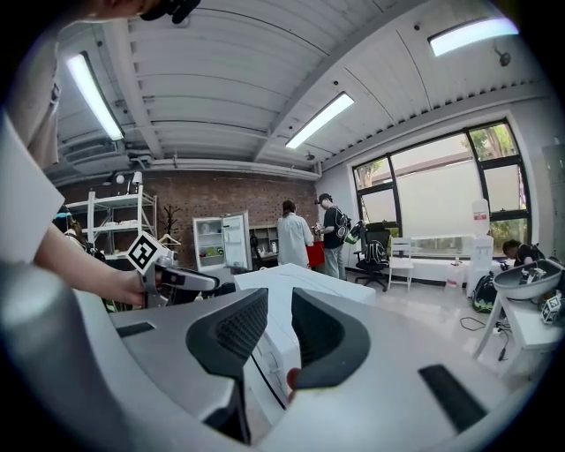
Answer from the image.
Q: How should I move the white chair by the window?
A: Lift it by its backrest and seat.
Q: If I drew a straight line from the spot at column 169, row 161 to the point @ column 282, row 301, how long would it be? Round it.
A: about 10 feet
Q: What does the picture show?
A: A fisheye view past a gripper's dark jaws shows a bright room with a brick wall, large windows, shelves, an open white fridge-like cabinet and several people.
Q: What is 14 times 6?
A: 14 times 6 is 84.
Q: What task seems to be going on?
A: Someone seems to be handling gripper equipment in a workspace, but the exact task isn't clear.
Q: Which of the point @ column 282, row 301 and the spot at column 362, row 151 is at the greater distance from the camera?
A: the spot at column 362, row 151
